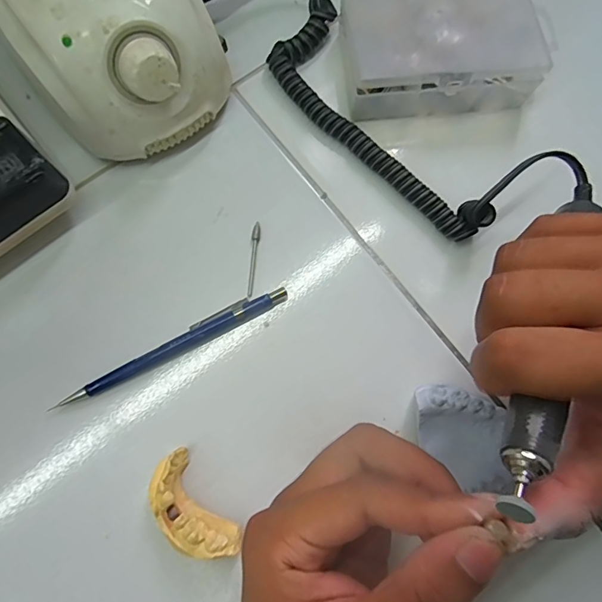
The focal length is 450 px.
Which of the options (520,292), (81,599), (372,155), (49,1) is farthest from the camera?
(81,599)

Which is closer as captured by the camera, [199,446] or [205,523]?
[205,523]

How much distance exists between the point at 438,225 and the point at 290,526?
19.0 cm

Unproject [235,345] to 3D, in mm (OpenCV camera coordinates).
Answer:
(-38, 26, 259)

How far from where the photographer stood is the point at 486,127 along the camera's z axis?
0.296 m

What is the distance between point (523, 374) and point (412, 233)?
140 mm

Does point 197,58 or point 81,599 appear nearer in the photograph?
point 197,58

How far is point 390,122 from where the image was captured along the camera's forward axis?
291mm

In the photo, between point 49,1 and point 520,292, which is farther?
point 49,1

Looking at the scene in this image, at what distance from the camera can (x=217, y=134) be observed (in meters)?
0.288

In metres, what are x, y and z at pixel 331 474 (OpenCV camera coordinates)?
(0.012, 0.067, 0.173)

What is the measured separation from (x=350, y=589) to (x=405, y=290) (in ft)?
0.529

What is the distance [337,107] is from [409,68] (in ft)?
0.187

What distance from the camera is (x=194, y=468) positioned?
0.793 ft

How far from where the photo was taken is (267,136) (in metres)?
0.289

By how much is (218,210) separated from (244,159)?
38mm

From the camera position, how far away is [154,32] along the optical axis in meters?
0.228

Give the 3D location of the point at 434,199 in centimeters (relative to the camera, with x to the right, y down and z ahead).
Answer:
(8.0, -6.1, 27.1)

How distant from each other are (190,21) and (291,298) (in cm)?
15.9

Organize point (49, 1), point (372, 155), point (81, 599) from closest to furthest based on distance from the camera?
1. point (49, 1)
2. point (372, 155)
3. point (81, 599)

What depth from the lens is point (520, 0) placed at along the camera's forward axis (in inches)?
10.68

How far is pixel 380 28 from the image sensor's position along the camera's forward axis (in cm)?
26.8

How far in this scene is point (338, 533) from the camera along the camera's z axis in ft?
0.508
